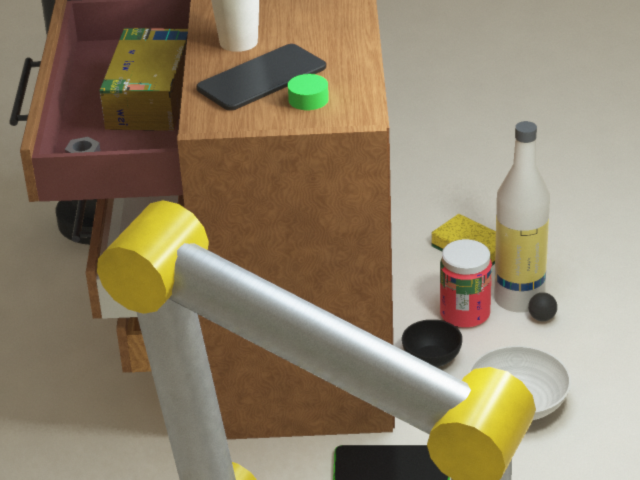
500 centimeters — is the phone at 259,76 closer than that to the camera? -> yes
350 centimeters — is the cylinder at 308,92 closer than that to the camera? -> yes
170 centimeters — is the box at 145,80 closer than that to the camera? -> no
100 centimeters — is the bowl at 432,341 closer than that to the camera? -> no
